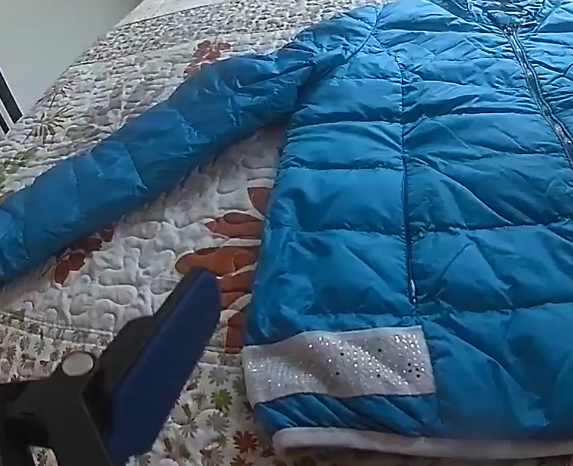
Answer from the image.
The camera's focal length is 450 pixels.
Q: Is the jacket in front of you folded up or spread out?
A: The jacket is spread out flat on the bed.
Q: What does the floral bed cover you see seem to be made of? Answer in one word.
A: Fabric
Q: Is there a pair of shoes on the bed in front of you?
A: No, there isn't.
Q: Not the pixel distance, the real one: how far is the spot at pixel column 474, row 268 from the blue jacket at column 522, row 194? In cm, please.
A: 6.9
